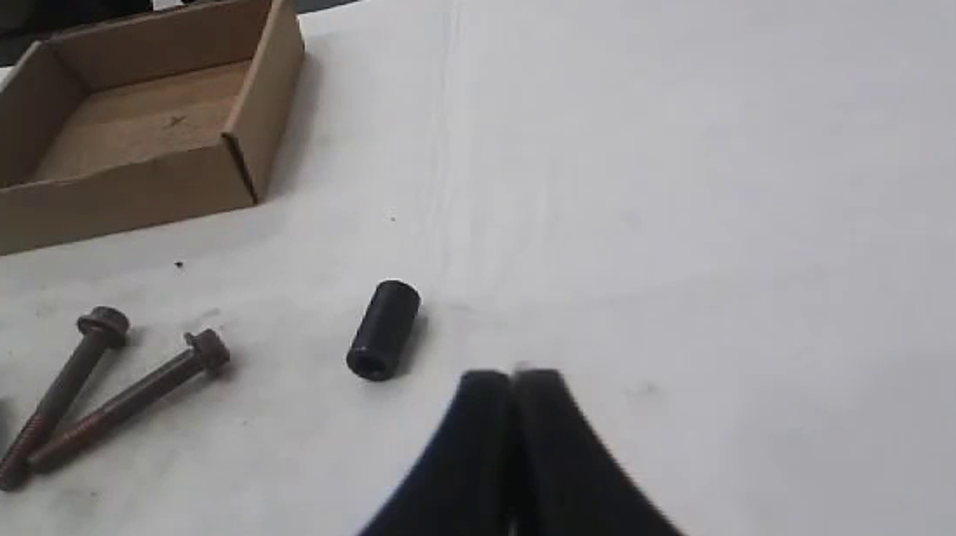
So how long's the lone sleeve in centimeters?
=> 3.8
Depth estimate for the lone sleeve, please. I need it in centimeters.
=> 30.8
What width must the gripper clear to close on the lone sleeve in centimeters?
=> 2.0
